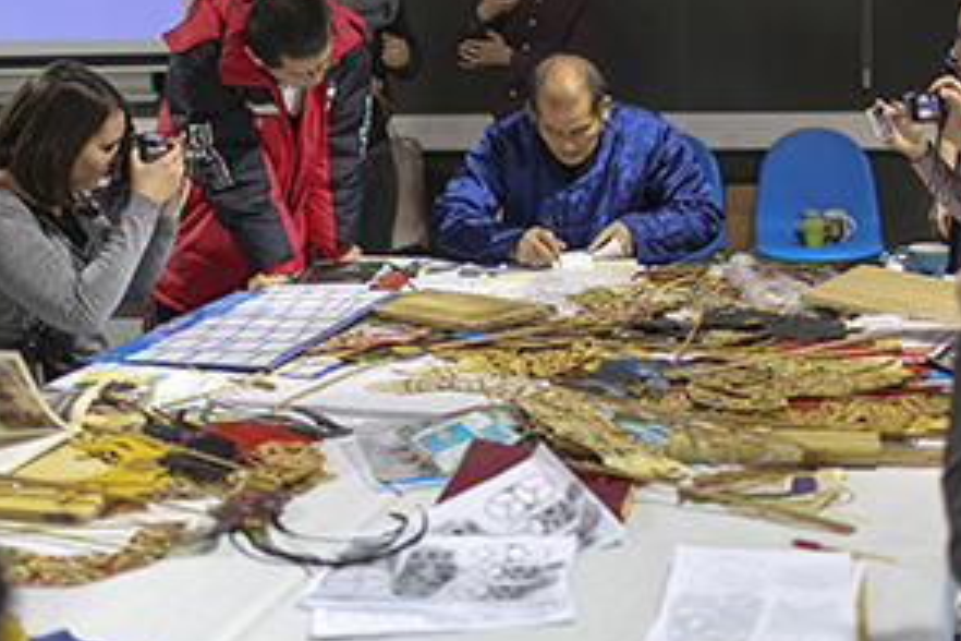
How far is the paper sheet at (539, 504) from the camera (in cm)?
174.0
